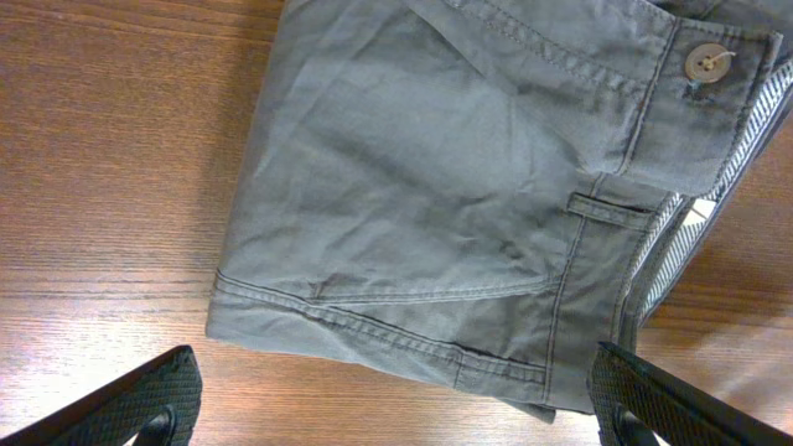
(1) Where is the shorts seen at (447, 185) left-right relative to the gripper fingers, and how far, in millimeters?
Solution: Right: 28 millimeters.
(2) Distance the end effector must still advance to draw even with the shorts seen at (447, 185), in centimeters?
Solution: About 13.9 centimeters.
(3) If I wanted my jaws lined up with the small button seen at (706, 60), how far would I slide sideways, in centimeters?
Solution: Right: 12.7 centimeters.
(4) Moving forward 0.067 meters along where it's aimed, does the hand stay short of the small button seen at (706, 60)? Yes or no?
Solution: Yes.
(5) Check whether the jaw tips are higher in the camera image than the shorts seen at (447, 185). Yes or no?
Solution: No.
